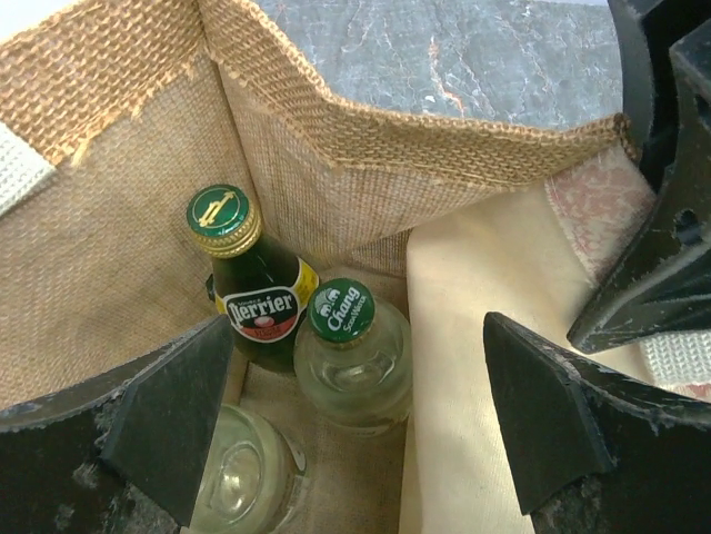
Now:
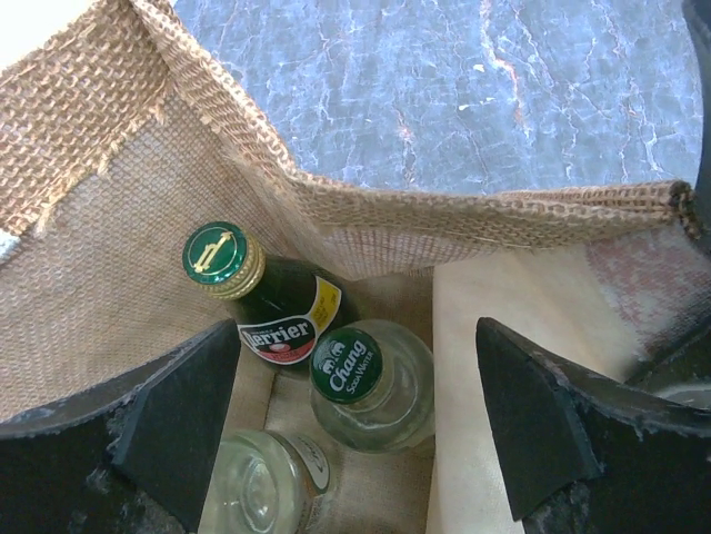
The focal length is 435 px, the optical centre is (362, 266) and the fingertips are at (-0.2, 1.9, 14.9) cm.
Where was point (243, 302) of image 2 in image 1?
[236, 266]
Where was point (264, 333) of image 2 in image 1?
[252, 303]
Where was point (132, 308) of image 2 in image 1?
[129, 271]
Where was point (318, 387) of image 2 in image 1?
[318, 328]
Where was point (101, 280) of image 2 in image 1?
[110, 232]
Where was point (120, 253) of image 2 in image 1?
[132, 206]
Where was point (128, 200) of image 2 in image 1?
[148, 151]
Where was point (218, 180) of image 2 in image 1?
[221, 152]
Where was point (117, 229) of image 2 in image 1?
[134, 180]
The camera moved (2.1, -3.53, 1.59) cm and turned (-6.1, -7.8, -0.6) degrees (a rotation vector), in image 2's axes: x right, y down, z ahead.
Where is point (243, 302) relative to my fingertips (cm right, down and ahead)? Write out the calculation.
Match in image 1: (236, 266)
Lens distortion: small
Without the rotation = (236, 266) rotated by (6.1, 7.8, 0.6) degrees = (298, 219)
Shift in y = 219 - 302 = -83 px
Pixels from centre = 219 - 266 = -47 px
Depth = (focal length × move down - pixels from centre × move ahead) / shift = (435 × (-3.53) - (-47) × 1.59) / (-83) = (-1535.55 - (-74.73)) / (-83) = -1460.82 / (-83) = 17.6 cm
Right of the camera = (x - centre x) × depth / focal length = (243 - 362) × 17.6 / 435 = -4.8 cm
Down from the camera = (y - centre y) × depth / focal length = (302 - 266) × 17.6 / 435 = 1.5 cm
From the fingertips = (right, down, depth) - fingertips = (-4.8, 1.5, 17.6) - (-0.2, 1.9, 14.9) = (-4.6, -0.4, 2.7) cm
Is that point where the fingertips would close? no
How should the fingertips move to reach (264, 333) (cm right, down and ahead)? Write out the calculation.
Match in image 1: (252, 303)
Lens distortion: small
Without the rotation = (252, 303) rotated by (6.1, 7.8, 0.6) degrees = (313, 255)
Shift in y = 255 - 333 = -78 px
Pixels from centre = 255 - 266 = -11 px
Depth = (focal length × move down - pixels from centre × move ahead) / shift = (435 × (-3.53) - (-11) × 1.59) / (-78) = (-1535.55 - (-17.49)) / (-78) = -1518.06 / (-78) = 19.5 cm
Right of the camera = (x - centre x) × depth / focal length = (264 - 362) × 19.5 / 435 = -4.4 cm
Down from the camera = (y - centre y) × depth / focal length = (333 - 266) × 19.5 / 435 = 3.0 cm
From the fingertips = (right, down, depth) - fingertips = (-4.4, 3.0, 19.5) - (-0.2, 1.9, 14.9) = (-4.2, 1.1, 4.6) cm
Is that point where the fingertips would close? no
